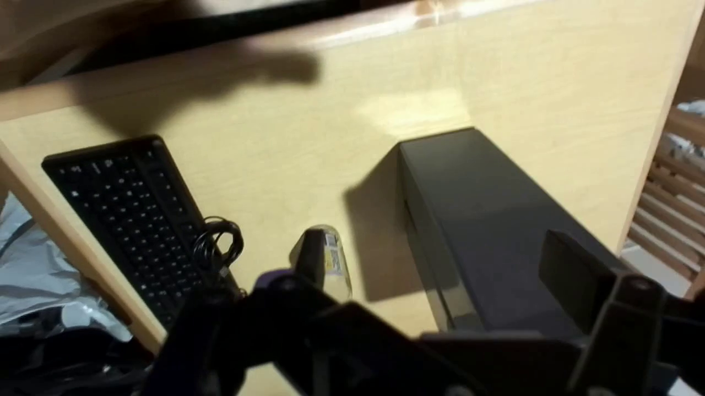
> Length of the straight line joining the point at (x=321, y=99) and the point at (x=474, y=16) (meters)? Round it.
0.21
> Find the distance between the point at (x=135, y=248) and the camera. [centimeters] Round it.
56
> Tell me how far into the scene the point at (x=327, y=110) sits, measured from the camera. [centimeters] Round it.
52
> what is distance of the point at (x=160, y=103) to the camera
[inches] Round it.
19
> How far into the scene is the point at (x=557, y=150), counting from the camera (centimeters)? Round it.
63
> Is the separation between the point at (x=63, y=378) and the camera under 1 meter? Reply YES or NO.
YES.
